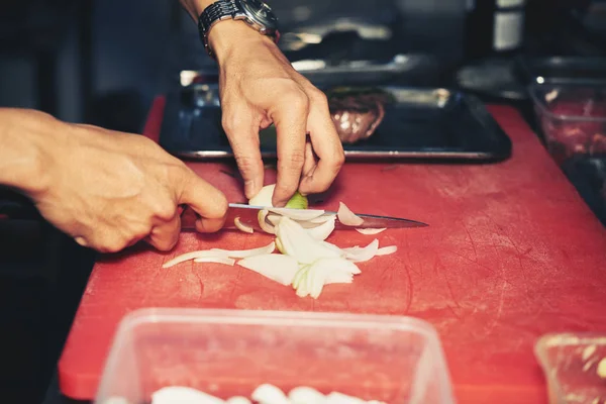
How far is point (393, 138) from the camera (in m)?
0.756
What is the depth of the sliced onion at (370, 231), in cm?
58.1
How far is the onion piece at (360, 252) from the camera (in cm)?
53.7
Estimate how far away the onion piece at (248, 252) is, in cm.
53.6
